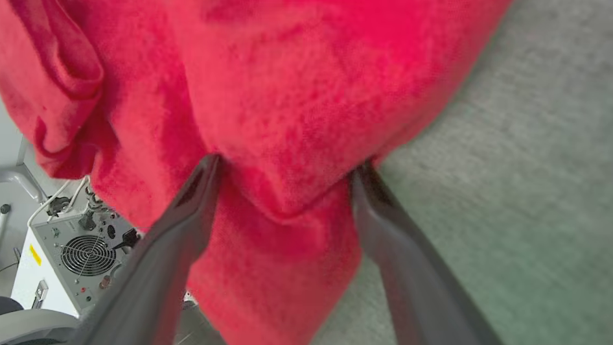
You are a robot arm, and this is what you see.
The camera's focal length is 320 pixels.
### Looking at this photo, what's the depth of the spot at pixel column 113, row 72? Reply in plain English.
It's roughly 0.119 m from the lens.

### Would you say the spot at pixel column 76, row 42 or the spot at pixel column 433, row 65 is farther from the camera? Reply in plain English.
The spot at pixel column 76, row 42 is farther.

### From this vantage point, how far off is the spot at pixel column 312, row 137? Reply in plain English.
Roughly 0.094 m from the viewpoint.

